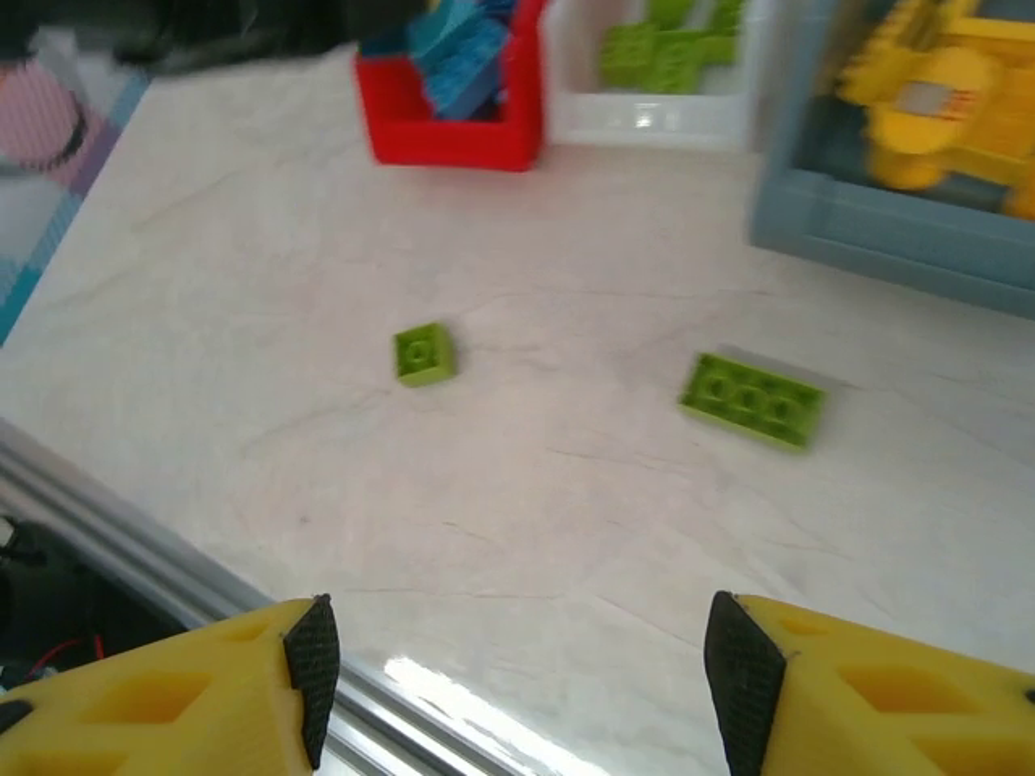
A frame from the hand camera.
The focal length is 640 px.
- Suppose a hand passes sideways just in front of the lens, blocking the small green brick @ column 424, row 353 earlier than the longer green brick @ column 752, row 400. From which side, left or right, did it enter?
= left
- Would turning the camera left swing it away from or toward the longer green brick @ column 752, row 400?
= away from
